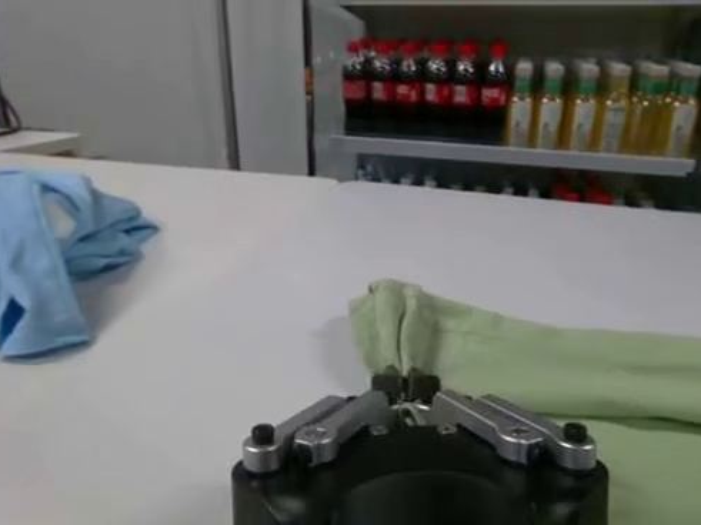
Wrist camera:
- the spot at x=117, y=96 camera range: 221.1cm.
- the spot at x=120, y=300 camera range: 31.6cm.
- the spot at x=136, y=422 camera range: 21.6cm.
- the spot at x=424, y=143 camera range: 119.8cm.
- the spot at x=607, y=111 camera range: 107.8cm.
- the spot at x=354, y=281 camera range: 34.2cm.
